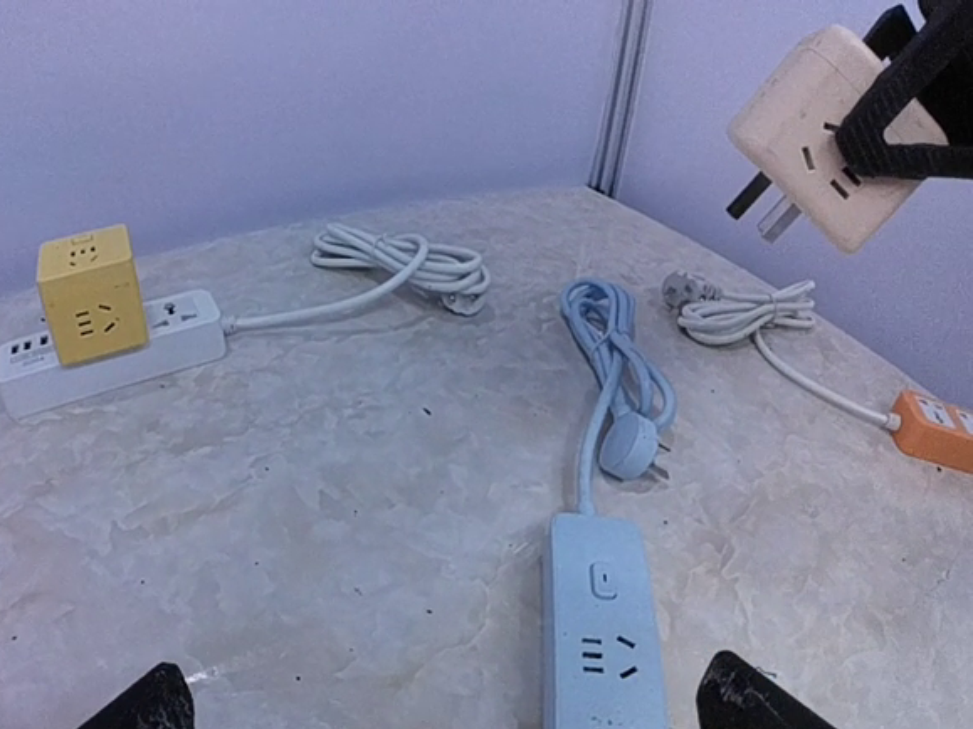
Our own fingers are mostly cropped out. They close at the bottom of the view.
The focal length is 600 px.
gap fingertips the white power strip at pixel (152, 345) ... 322 millimeters.
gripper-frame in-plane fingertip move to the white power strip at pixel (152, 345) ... 180 millimeters left, 31 millimeters down.
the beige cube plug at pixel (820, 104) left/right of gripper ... Right.
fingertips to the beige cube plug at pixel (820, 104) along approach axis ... 101 millimeters.
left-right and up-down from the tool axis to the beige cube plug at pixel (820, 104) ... 116 millimeters right, 108 millimeters up.
